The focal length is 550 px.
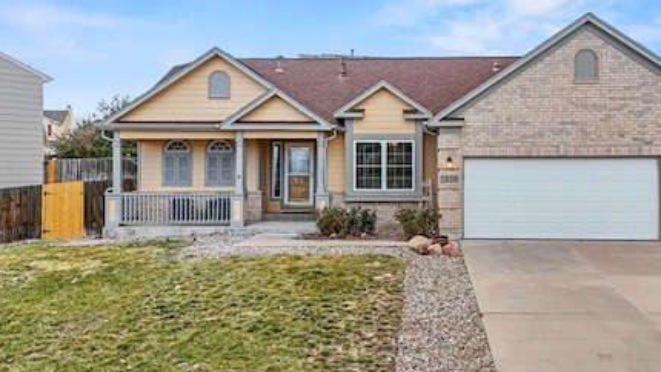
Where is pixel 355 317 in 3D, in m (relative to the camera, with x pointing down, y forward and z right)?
(1.71, 7.28, 0.35)

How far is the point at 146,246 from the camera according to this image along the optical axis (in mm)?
13519

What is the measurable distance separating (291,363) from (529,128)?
9.45m

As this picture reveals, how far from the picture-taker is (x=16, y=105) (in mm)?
21483

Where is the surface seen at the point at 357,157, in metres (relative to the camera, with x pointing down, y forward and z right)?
(-0.83, 16.05, 0.80)

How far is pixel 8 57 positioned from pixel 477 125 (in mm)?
17228

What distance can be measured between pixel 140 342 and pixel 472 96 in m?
9.45

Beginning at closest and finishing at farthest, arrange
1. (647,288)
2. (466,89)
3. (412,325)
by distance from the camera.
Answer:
1. (412,325)
2. (647,288)
3. (466,89)

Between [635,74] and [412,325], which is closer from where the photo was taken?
[412,325]

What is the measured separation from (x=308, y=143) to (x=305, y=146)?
15 cm

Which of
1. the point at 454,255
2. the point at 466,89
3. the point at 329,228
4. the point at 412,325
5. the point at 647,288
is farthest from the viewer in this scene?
the point at 466,89

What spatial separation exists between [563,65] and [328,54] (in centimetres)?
1429

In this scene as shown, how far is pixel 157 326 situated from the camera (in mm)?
7354

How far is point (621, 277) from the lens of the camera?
9.12 meters

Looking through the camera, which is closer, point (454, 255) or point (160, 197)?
point (454, 255)

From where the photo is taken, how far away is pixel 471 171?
13428 millimetres

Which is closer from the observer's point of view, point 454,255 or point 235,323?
point 235,323

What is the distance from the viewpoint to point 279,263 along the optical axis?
34.9 ft

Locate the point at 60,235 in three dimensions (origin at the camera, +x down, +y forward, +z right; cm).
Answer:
(144, 1724, -782)

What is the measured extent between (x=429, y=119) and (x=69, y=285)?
9.34m

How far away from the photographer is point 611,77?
12.7 metres

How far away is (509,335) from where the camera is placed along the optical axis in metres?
6.45

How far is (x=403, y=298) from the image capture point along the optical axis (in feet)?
26.6
